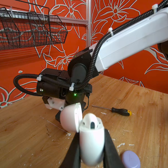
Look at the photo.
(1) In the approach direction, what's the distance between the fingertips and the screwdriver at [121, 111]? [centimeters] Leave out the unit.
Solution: 26.2
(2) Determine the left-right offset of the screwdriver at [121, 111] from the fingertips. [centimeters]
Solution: 14.5 to the right
